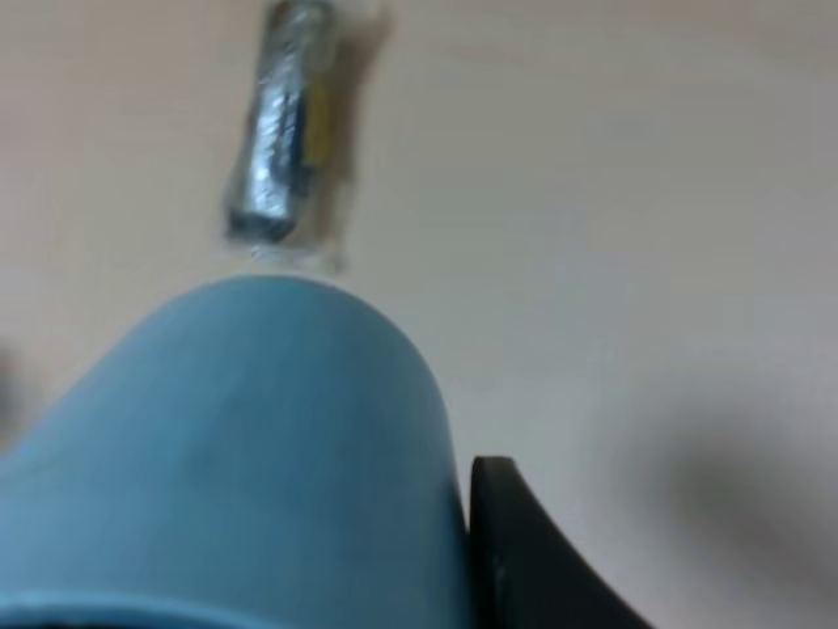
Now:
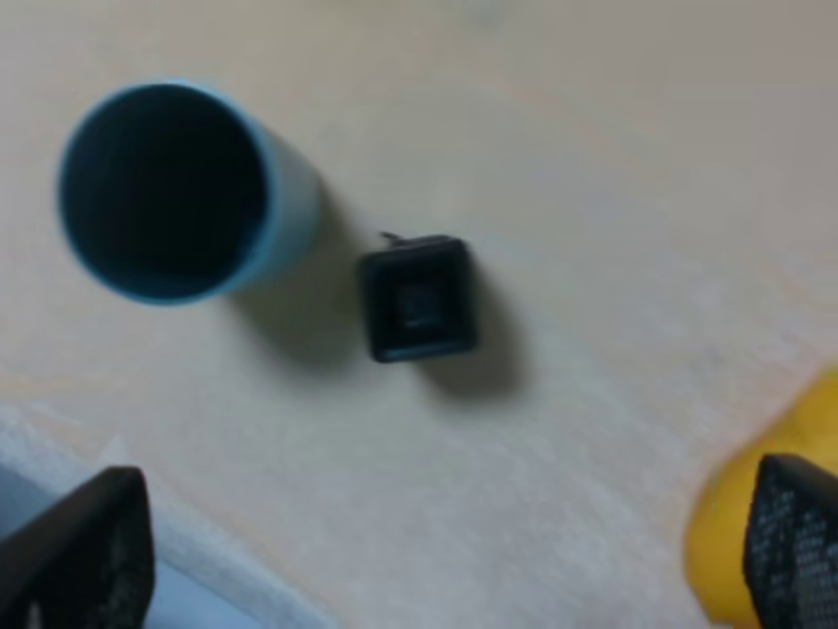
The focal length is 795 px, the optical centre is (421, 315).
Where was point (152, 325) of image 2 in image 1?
out of view
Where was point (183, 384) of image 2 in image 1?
out of view
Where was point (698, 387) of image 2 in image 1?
out of view
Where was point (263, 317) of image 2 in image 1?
out of view
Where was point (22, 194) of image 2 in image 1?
out of view
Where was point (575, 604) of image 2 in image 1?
out of view
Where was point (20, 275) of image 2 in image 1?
out of view
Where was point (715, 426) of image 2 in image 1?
out of view
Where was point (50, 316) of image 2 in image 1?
out of view
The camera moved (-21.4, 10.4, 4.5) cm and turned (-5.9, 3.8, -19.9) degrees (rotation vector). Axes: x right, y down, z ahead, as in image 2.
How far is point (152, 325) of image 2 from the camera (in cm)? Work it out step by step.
In image 1: out of view, so can't triangulate
Depth by eye: about 36.0 cm
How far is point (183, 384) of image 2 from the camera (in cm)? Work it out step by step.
In image 1: out of view, so can't triangulate
Depth by eye: about 36.2 cm
